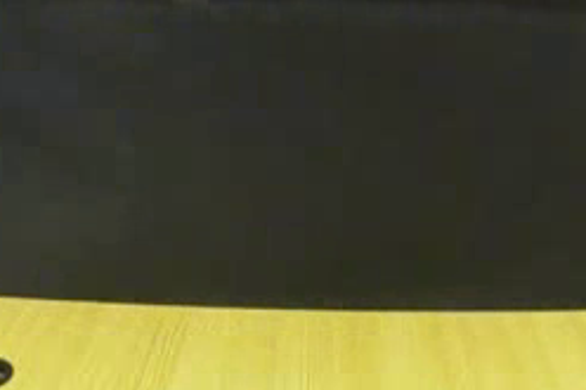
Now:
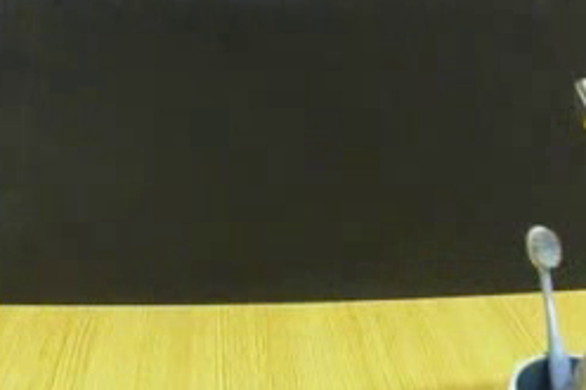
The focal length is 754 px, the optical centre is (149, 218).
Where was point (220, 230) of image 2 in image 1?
[314, 238]
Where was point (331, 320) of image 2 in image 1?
[417, 330]
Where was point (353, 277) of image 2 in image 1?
[440, 289]
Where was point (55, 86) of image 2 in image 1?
[158, 93]
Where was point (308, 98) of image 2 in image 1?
[402, 110]
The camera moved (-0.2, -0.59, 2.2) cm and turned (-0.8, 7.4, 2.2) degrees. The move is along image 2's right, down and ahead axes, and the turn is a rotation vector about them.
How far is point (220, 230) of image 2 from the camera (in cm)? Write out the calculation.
Match in image 1: (314, 238)
Lens distortion: small
Corrected for the turn = (314, 238) rotated by (0.8, -7.4, -2.2) degrees = (215, 223)
Parallax in y = 223 − 230 = -7 px, too small to triangulate
Depth ≈ 68.8 cm
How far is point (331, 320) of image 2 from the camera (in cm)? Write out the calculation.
Match in image 1: (417, 330)
Lens distortion: too large to triangulate
Depth ≈ 70.4 cm
